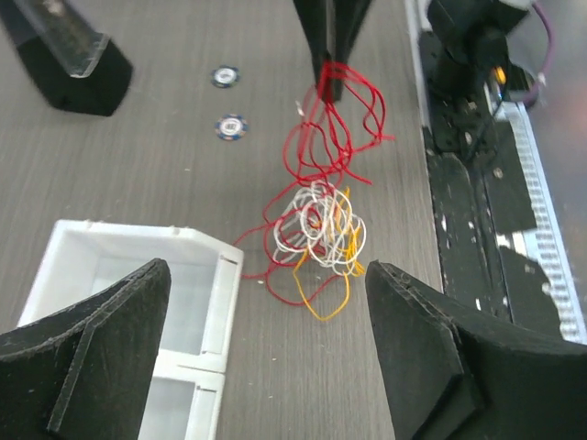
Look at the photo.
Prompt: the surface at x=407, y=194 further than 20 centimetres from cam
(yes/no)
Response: Yes

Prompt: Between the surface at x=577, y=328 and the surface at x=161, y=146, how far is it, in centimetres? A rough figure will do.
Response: 50 centimetres

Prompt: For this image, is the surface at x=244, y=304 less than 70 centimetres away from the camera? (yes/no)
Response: Yes

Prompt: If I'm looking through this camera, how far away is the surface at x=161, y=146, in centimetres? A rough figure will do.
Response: 51 centimetres

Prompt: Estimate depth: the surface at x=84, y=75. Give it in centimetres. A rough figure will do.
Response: 48 centimetres

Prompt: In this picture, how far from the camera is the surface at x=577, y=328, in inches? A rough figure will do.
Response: 15 inches

